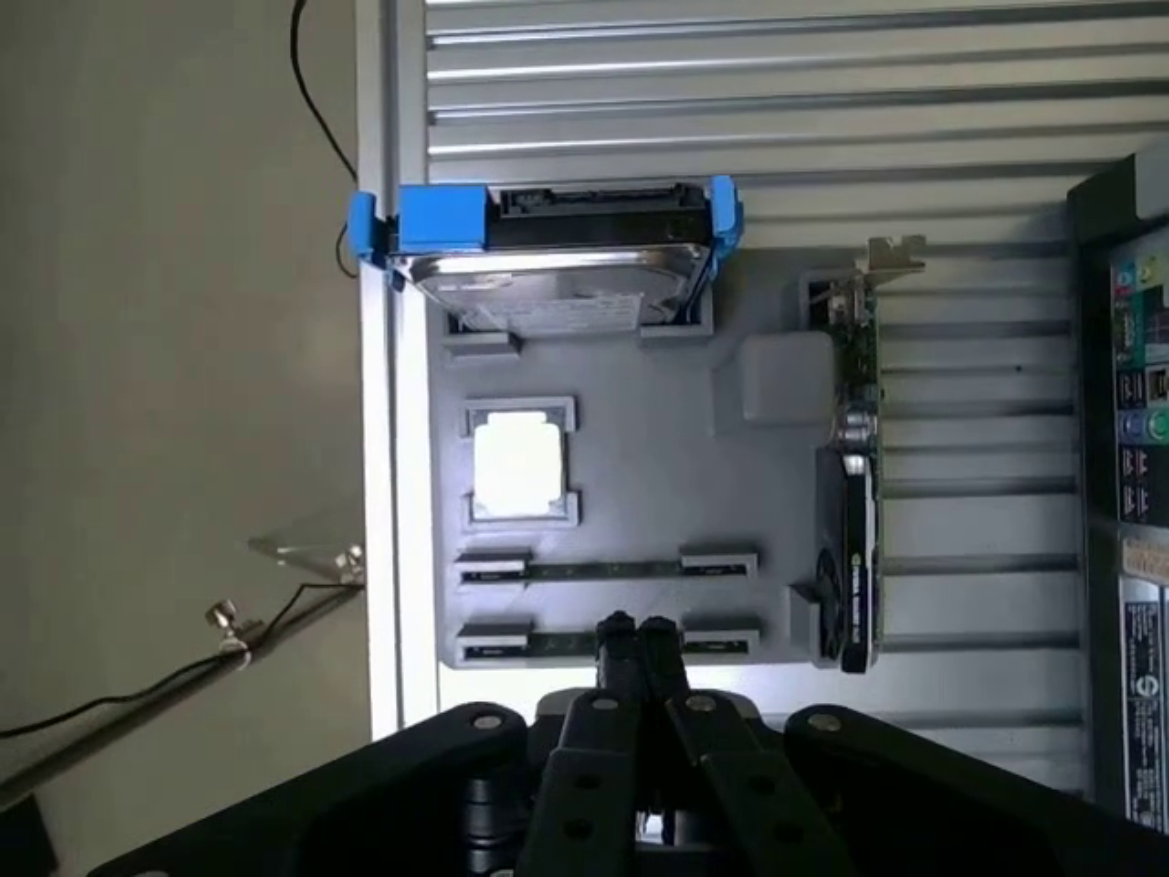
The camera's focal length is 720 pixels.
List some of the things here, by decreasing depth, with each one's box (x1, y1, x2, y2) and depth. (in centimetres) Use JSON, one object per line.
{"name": "gray plastic tray", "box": [431, 252, 851, 667], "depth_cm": 35.2}
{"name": "hard drive", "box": [384, 177, 742, 338], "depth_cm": 21.4}

